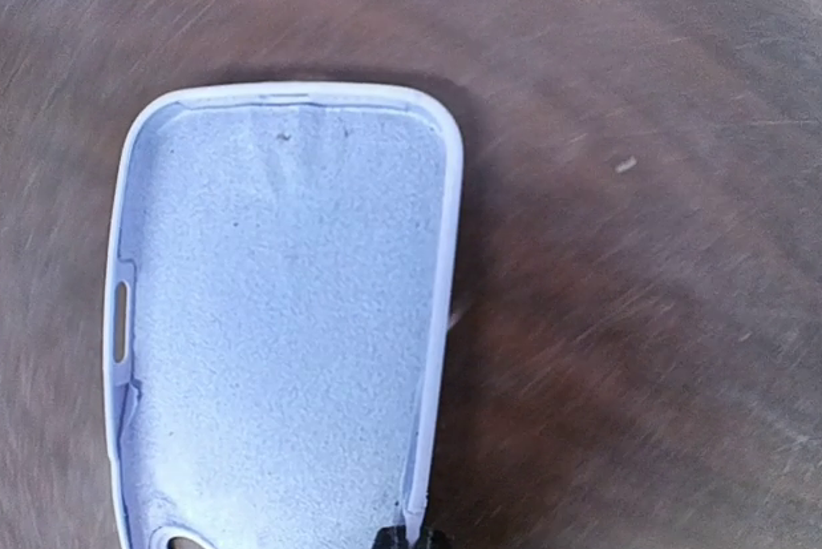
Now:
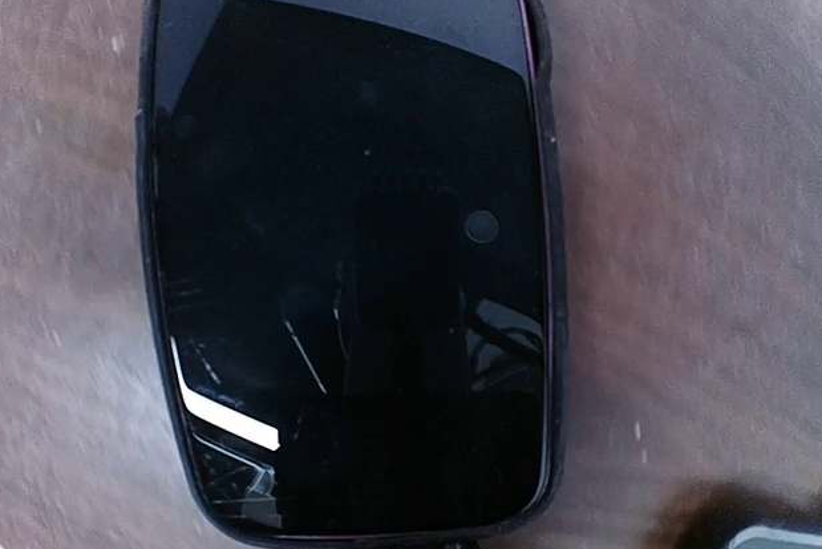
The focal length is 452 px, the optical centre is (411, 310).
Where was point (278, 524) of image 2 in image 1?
moved
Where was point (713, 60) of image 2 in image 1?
out of view
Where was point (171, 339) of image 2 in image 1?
moved
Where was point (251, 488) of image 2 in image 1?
out of view
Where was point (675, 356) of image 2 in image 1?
out of view
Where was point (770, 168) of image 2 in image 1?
out of view
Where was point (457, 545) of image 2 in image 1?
on the gripper
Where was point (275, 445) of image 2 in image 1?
out of view
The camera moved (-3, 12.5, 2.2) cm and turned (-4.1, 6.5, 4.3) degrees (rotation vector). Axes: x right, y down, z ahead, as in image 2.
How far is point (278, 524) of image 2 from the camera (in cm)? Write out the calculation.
Match in image 1: it moved, so can't triangulate
Estimated depth ≈ 7.9 cm
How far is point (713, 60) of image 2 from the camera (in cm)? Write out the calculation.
Match in image 1: out of view, so can't triangulate
Estimated depth ≈ 8.2 cm
